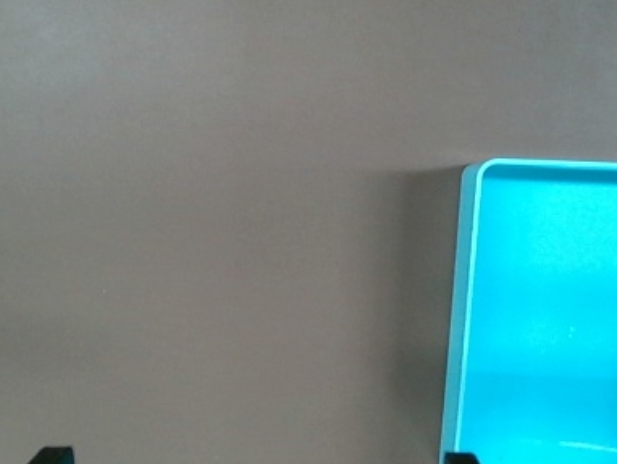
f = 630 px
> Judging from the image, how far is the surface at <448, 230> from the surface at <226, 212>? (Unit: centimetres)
19.9 centimetres
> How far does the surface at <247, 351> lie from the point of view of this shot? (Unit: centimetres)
58.8 centimetres
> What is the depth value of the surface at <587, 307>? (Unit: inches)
22.2 inches
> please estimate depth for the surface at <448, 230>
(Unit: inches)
22.0 inches
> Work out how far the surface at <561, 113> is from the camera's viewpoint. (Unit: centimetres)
53.8 centimetres
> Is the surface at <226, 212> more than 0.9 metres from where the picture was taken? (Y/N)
N
